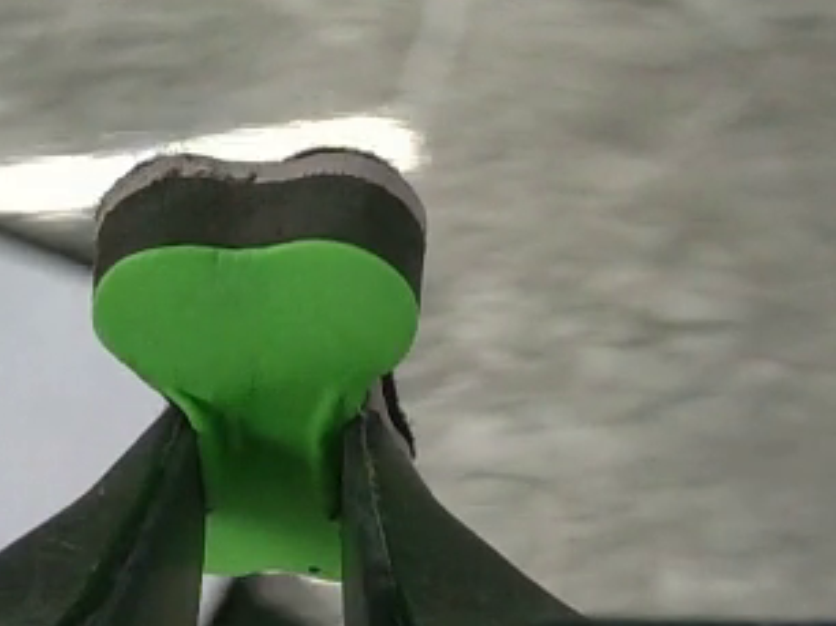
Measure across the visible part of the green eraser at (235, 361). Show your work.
Actual size ≈ 3.1 cm
Edges: (122, 358), (395, 366)
Size in the image = √((395 − 122)² + (366 − 358)²) = 273 px
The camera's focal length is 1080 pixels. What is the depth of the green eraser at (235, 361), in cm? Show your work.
Distance = focal length × actual size / size in the image = 1080 × 3.1 / 273 = 12.3 cm
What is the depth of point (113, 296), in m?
0.116
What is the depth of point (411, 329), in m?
0.118
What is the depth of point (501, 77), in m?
0.306
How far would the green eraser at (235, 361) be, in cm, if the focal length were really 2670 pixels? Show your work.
Distance = focal length × actual size / size in the image = 2670 × 3.1 / 273 = 30.3 cm
